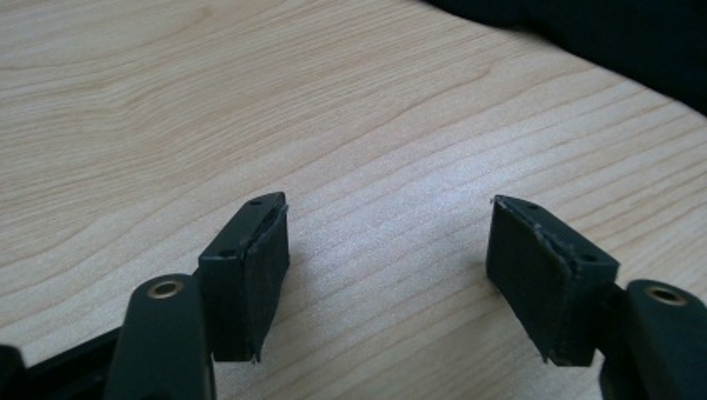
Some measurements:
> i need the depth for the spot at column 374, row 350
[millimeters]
95
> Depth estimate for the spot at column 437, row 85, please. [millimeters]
145
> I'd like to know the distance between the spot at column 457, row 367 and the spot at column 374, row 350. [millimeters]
22
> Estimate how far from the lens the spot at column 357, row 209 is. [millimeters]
117
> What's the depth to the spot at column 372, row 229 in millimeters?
113
